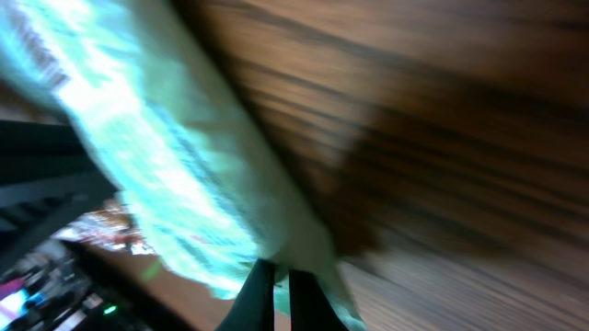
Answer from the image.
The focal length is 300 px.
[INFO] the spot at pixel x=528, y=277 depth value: 6.2 cm.
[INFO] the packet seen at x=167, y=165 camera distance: 7.6 cm.
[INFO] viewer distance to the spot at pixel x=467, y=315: 7.9 cm.
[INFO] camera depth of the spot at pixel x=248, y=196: 7.7 cm.
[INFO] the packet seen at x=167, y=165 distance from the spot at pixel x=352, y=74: 5.0 cm.
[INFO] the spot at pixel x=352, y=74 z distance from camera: 5.6 cm.
